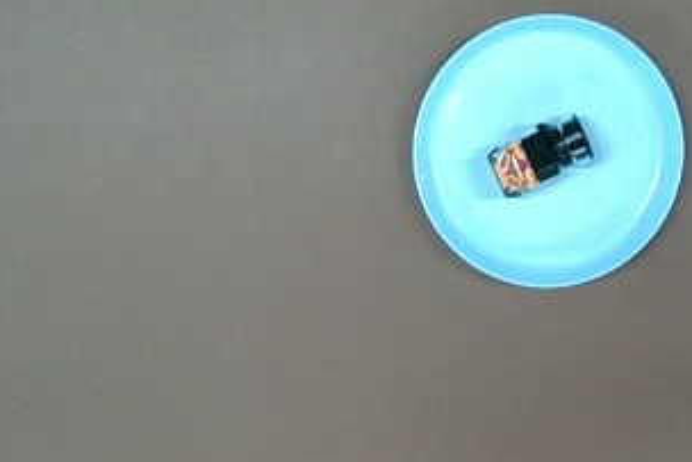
What distance is the blue plate from the camera at?

About 605 mm

How wide does the blue plate measure?

About 186 mm

